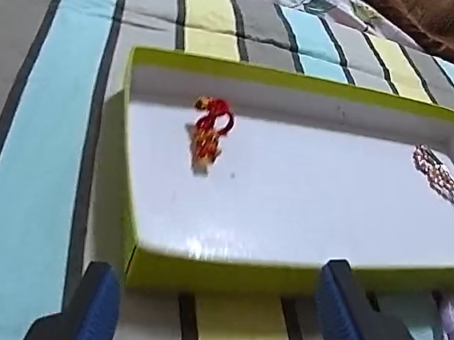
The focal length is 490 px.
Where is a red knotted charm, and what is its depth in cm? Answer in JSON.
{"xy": [211, 130], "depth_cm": 28.7}
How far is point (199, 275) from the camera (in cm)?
20.4
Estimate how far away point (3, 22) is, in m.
0.325
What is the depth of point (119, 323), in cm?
19.6
